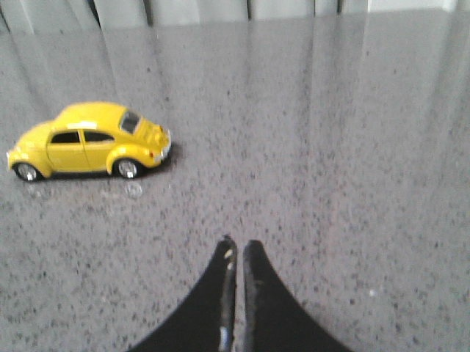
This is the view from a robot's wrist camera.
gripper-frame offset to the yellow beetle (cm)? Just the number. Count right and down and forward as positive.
-9.0, -0.9, 12.8

